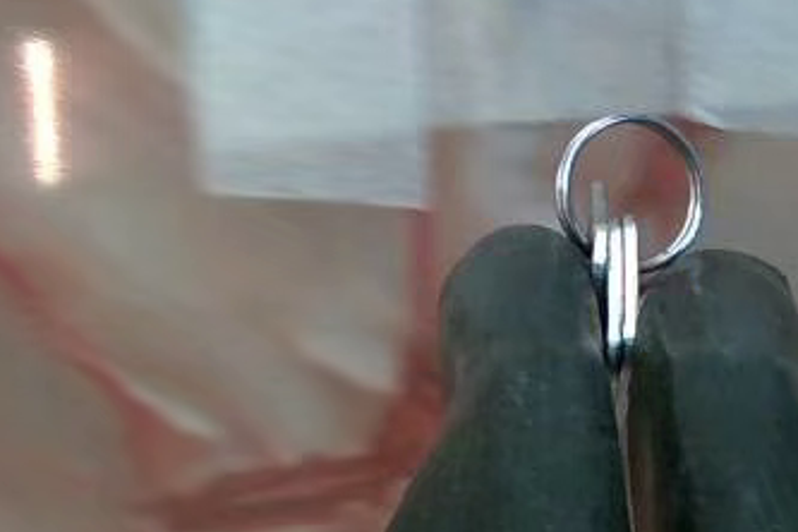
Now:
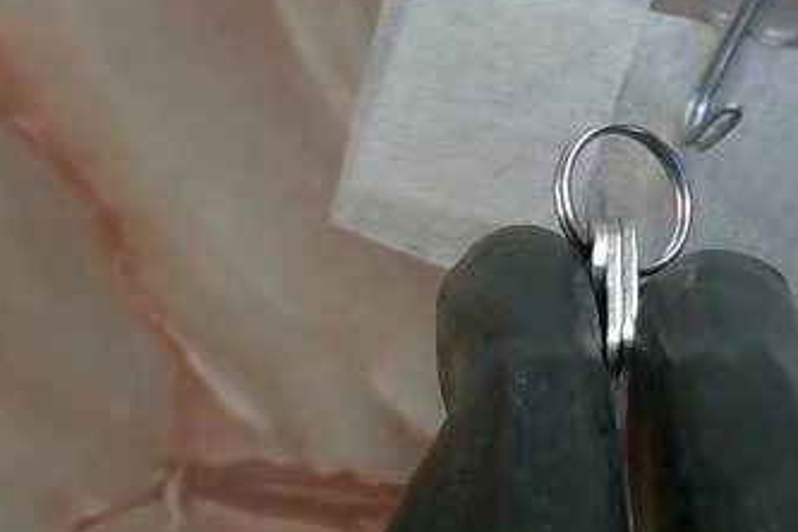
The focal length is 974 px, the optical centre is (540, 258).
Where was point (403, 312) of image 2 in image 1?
[303, 261]
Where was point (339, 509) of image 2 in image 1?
[317, 499]
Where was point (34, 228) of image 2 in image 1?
out of view
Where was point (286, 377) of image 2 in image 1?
[222, 374]
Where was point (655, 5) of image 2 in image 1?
out of view
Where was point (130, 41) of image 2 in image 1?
out of view
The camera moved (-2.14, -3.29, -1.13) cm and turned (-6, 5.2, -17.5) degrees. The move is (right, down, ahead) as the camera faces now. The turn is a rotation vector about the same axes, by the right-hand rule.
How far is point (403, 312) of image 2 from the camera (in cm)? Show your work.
Same point in image 1: (303, 261)
Lens distortion: small
Corrected for the turn = (303, 261) rotated by (6, -5.2, 17.5) degrees = (232, 71)
Disparity in y = 71 − 312 = -241 px
Pixels from centre = 71 − 258 = -187 px
Depth = (focal length × move down − pixels from centre × move ahead) / disparity = (974 × (-3.29) − (-187) × (-1.13)) / (-241) = (-3204.46 − 211.31) / (-241) = -3415.77 / (-241) = 14.2 cm
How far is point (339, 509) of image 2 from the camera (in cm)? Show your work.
Same point in image 1: (317, 499)
Lens distortion: small
Corrected for the turn = (317, 499) rotated by (6, -5.2, 17.5) degrees = (179, 308)
Disparity in y = 308 − 509 = -201 px
Pixels from centre = 308 − 258 = 50 px
Depth = (focal length × move down − pixels from centre × move ahead) / disparity = (974 × (-3.29) − 50 × (-1.13)) / (-201) = (-3204.46 − (-56.5)) / (-201) = -3147.96 / (-201) = 15.7 cm
